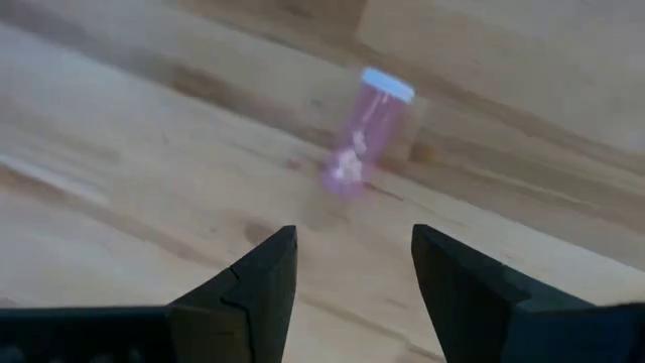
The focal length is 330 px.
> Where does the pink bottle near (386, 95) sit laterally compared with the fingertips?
Just about 19 mm to the right.
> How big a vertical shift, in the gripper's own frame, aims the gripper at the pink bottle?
Go 38 mm up.
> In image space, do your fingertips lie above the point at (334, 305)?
Yes.
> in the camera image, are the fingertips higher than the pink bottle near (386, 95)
No.
